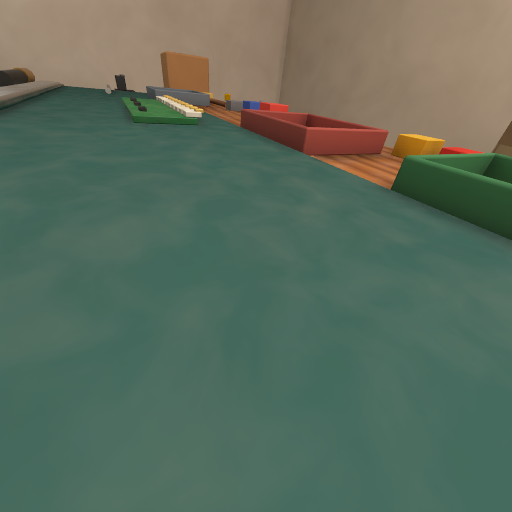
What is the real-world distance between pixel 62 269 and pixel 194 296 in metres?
0.07

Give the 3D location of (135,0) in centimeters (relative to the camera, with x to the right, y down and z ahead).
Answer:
(-91.5, -194.1, 177.9)

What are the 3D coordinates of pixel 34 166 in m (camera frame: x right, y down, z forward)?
(-0.210, -0.085, 0.222)

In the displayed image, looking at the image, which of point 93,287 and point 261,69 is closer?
point 93,287

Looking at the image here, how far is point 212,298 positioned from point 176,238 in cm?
5.6

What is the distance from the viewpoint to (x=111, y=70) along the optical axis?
6.329 feet

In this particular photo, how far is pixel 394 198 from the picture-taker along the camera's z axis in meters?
0.24

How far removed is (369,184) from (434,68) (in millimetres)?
1725

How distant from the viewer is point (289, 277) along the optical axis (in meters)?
0.12

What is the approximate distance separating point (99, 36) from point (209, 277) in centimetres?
266.1

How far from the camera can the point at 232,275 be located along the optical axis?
121 millimetres

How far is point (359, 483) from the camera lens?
6.0 cm

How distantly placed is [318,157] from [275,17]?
109.44 inches

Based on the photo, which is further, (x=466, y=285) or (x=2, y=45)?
(x=2, y=45)

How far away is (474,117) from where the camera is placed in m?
1.25

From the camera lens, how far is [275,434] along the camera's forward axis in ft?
0.22

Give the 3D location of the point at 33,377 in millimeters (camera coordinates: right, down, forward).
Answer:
(-70, 38, 73)

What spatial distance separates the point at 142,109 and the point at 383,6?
1.98 m

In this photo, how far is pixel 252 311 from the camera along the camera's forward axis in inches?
4.06

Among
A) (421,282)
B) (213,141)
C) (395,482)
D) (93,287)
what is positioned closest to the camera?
(395,482)

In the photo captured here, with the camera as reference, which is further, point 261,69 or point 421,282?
point 261,69

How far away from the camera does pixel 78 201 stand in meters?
0.17

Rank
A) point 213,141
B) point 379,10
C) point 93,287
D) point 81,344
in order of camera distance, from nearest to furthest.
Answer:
1. point 81,344
2. point 93,287
3. point 213,141
4. point 379,10
